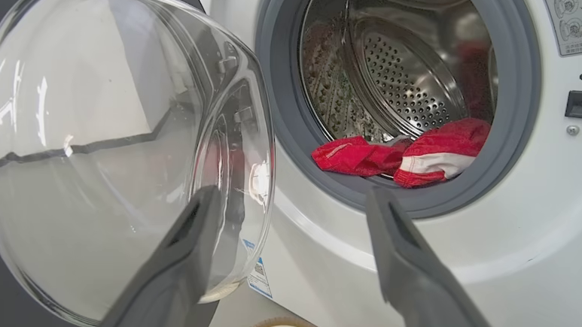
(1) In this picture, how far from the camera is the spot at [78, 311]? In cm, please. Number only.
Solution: 23.9
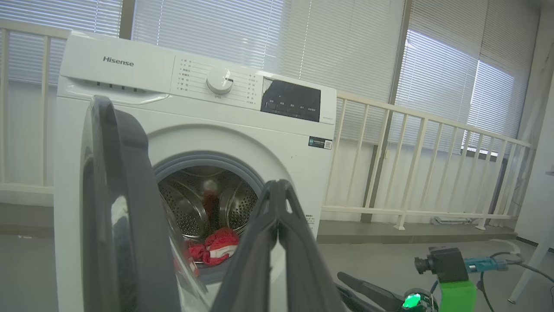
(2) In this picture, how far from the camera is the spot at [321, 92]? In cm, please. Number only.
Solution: 47.1
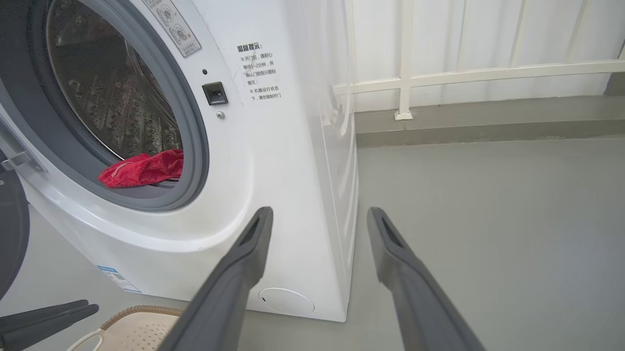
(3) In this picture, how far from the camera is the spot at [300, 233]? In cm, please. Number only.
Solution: 31.1
